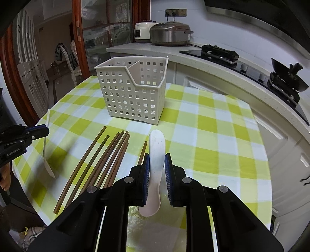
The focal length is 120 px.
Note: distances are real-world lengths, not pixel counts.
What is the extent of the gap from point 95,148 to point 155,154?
0.631 feet

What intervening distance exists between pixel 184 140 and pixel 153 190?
0.168 meters

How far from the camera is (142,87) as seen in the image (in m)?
0.228

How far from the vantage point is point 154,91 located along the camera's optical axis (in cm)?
22.9

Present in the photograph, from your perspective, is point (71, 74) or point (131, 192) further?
point (71, 74)

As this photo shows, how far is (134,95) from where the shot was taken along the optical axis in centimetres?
24.7

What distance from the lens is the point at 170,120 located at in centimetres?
31.2

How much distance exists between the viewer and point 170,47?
2.257ft

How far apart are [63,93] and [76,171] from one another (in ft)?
9.449

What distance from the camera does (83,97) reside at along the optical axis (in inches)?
15.98

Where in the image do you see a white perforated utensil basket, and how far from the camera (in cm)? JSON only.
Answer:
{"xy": [133, 97], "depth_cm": 25.1}

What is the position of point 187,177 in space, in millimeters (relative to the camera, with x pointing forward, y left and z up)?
(81, -23, -36)

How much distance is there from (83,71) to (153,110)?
113.2 cm

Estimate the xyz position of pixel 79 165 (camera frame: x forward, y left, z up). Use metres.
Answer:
(0.215, 0.166, -0.081)

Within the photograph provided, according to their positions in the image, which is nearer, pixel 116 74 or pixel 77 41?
pixel 116 74

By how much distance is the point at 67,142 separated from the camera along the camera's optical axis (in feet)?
0.842

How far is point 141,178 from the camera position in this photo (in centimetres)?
8.1

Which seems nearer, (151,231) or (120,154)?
(151,231)
